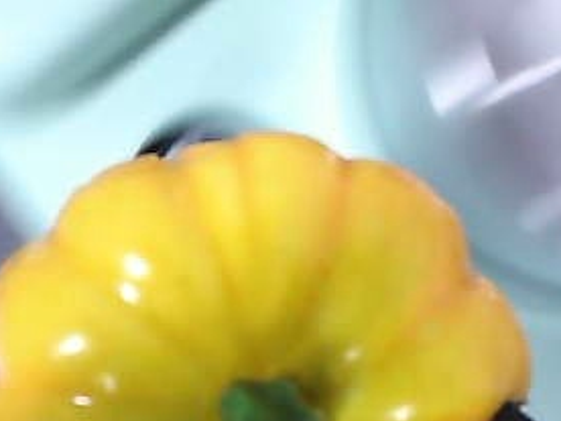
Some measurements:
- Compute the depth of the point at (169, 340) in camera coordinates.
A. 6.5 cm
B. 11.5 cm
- B
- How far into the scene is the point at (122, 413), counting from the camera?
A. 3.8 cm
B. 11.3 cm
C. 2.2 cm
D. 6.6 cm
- B
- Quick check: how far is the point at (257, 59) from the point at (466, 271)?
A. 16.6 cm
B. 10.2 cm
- A
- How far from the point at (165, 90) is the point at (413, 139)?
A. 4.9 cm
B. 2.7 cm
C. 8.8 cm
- C
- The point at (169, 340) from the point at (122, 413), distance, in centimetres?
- 1.1 cm
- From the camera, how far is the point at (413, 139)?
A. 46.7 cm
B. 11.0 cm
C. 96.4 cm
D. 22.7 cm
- D
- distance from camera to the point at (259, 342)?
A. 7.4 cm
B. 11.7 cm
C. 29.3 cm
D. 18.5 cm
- B
